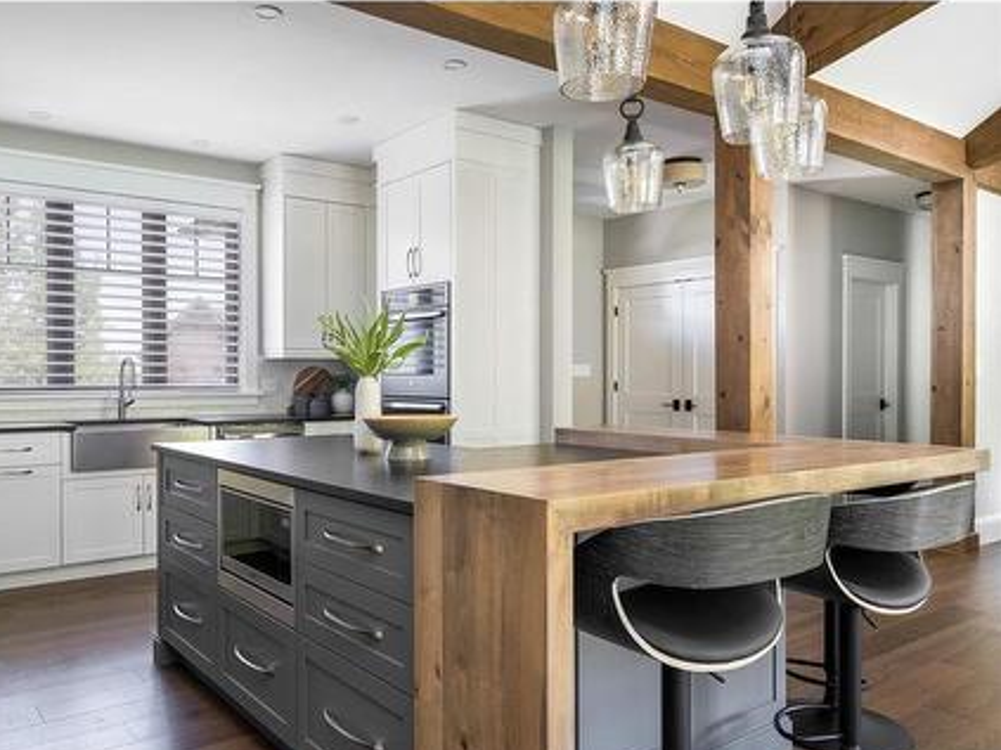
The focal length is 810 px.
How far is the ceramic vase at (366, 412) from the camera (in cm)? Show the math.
Edges: (368, 376), (368, 454)
Physical size ≈ 26.4 cm
Size in pixels = 454 − 376 = 78 px
Depth = focal length × physical size / size in pixels = 810 × 26.4 / 78 = 274.2 cm
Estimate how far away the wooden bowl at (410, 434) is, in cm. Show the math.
Edges: (364, 420), (456, 420)
Physical size ≈ 27.7 cm
Size in pixels = 456 − 364 = 92 px
Depth = focal length × physical size / size in pixels = 810 × 27.7 / 92 = 243.9 cm
